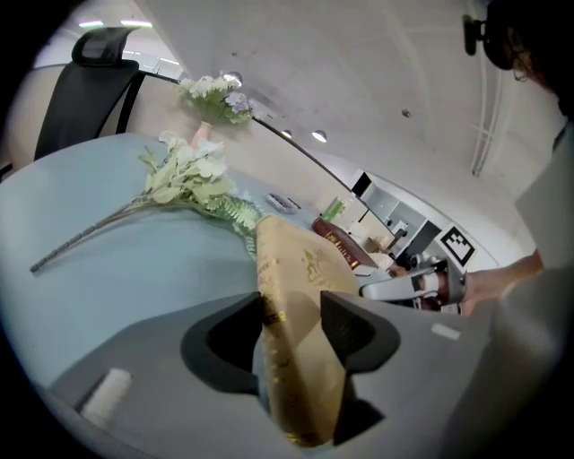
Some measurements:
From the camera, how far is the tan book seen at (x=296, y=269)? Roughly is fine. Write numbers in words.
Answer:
One hundred seventeen millimetres.
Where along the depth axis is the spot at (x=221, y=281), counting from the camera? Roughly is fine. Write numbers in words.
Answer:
One hundred thirty-six millimetres.
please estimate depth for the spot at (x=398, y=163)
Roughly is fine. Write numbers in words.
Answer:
Two thousand eight hundred eighty-four millimetres.
